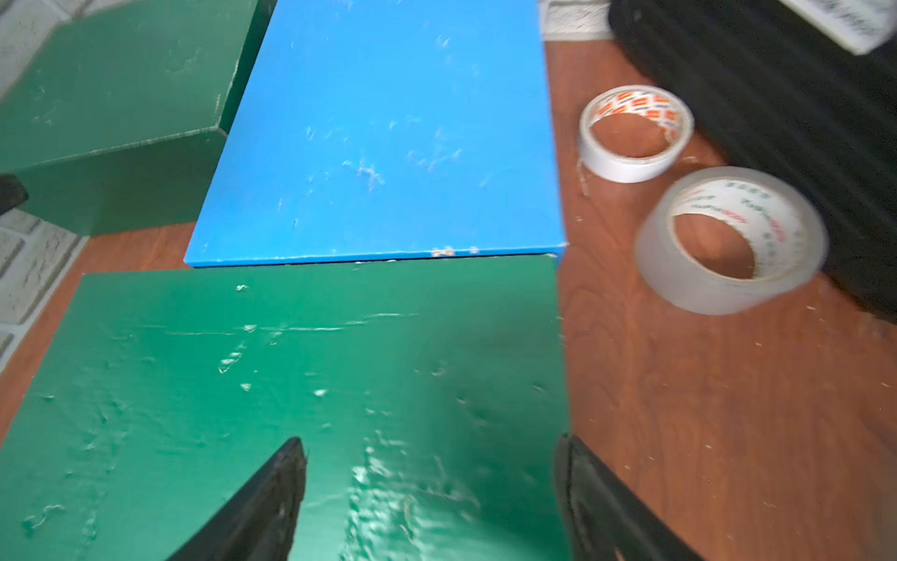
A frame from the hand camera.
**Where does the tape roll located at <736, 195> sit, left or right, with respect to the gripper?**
That's right.

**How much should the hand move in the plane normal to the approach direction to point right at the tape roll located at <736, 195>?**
It's 9.3 inches right and 1.2 inches up.

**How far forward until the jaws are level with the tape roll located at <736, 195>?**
About 7.4 inches, forward only.

